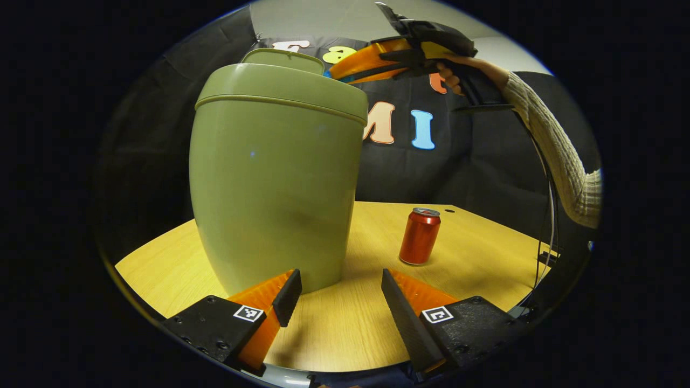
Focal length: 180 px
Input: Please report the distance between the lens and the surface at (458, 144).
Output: around 86.9 cm
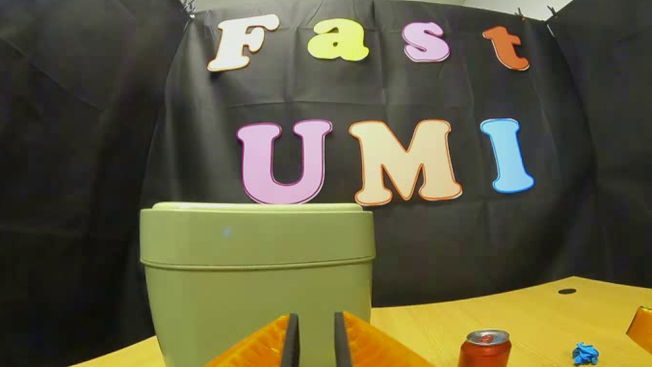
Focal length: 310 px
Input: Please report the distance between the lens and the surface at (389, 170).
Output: around 88.6 cm
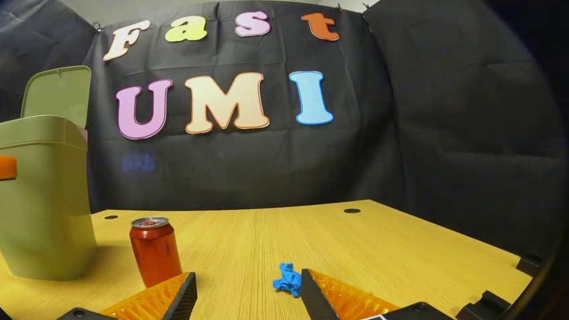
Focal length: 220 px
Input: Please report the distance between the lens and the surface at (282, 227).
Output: around 54.5 cm
